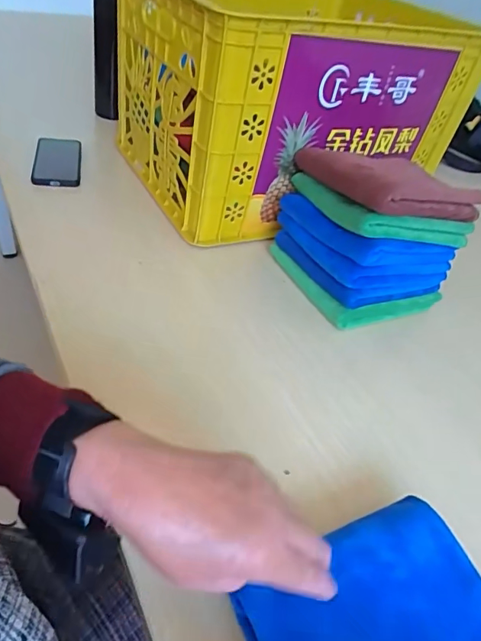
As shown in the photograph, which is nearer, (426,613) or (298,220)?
(426,613)

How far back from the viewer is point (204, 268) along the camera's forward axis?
2.137 ft

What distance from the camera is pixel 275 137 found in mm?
608

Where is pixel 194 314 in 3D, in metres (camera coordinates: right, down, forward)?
(-0.065, -0.009, 0.631)

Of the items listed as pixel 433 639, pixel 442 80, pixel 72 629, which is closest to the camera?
pixel 433 639

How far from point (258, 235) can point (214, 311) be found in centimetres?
16.4

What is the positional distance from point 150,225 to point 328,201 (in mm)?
282

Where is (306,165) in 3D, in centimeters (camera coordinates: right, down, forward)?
(9.0, -21.5, 64.0)

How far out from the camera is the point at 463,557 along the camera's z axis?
0.34m

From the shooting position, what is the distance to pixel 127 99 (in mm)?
828

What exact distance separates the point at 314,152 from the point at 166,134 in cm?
22.2

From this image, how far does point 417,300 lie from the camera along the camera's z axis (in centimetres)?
64.2

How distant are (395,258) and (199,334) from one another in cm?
26.7

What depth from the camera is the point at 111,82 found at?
3.173ft

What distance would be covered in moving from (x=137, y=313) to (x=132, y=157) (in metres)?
0.39

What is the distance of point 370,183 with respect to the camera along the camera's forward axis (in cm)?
53.1

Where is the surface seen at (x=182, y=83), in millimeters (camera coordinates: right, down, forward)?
(-78, -312, 599)

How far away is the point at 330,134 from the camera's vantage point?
0.65 m

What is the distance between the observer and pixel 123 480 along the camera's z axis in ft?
0.78

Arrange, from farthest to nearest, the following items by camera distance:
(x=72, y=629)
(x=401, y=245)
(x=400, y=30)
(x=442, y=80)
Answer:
1. (x=442, y=80)
2. (x=400, y=30)
3. (x=401, y=245)
4. (x=72, y=629)

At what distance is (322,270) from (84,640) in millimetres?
476

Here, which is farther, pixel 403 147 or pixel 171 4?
pixel 403 147

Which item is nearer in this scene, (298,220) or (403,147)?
(298,220)
